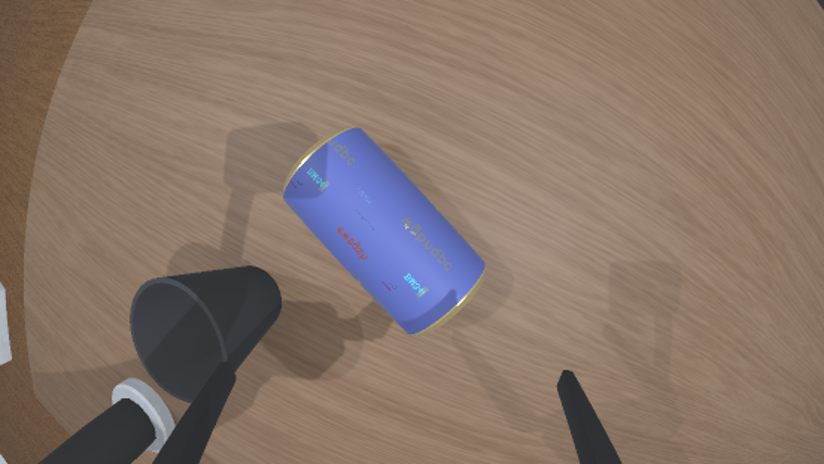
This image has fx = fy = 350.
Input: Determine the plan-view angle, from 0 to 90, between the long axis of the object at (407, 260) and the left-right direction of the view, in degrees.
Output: 47
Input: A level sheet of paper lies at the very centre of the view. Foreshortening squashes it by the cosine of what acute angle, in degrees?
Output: 5
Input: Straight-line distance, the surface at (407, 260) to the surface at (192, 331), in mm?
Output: 166
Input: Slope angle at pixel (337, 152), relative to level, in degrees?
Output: 26
